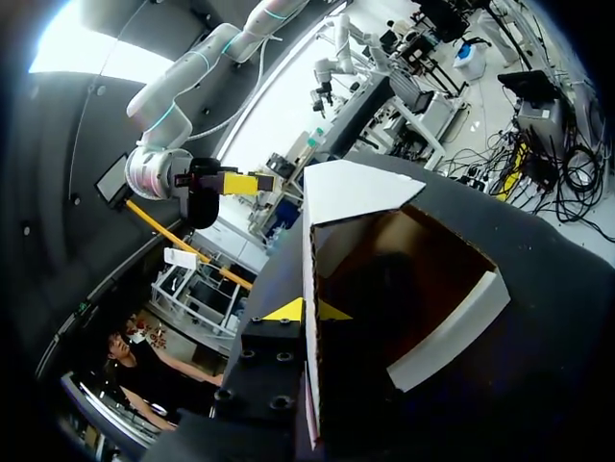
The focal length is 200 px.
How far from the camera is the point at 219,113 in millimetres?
3904

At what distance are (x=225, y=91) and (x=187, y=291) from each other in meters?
4.282

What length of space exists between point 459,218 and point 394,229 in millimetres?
80

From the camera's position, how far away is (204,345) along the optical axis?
2.579 metres

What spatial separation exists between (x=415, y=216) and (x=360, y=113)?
1.199m

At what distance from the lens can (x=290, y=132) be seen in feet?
14.583

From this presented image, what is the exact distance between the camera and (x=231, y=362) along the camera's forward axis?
1.486ft

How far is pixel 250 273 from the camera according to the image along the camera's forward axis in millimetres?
4068

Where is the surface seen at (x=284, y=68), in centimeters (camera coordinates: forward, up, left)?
(380.6, 378.8, 58.4)

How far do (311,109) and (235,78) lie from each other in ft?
6.513

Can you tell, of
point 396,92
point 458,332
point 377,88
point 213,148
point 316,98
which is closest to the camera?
point 458,332

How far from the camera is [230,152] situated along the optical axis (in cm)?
463.9

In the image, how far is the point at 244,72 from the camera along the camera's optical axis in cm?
351.9

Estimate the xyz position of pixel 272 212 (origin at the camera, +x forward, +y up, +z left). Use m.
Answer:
(4.743, 0.324, 0.867)

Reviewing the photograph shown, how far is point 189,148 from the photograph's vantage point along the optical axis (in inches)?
162.83

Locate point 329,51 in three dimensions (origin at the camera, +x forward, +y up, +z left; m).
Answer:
(3.558, 4.225, -0.484)

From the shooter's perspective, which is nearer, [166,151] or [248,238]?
[166,151]

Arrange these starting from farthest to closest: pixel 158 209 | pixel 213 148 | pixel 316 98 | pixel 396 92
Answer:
pixel 213 148 → pixel 158 209 → pixel 316 98 → pixel 396 92

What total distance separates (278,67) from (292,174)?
268.5cm

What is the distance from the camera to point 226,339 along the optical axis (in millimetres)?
2717

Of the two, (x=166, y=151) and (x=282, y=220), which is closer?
(x=166, y=151)

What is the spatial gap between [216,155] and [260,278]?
14.824 feet
